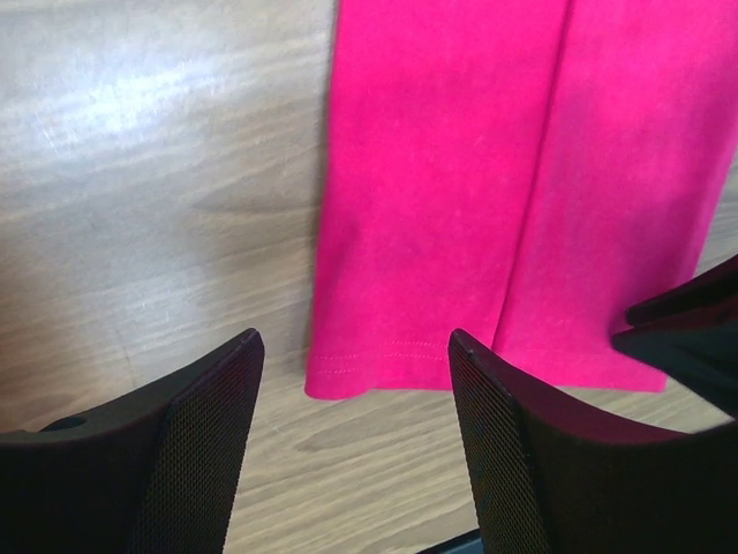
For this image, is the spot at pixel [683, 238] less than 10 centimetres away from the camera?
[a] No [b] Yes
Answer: a
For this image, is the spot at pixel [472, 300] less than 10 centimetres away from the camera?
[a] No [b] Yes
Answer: a
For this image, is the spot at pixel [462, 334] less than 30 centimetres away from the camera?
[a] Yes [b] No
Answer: a
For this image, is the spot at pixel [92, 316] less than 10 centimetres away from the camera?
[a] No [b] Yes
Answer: a
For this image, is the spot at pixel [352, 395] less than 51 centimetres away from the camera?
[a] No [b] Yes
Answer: b
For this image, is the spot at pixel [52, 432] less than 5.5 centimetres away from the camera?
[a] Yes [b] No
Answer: b
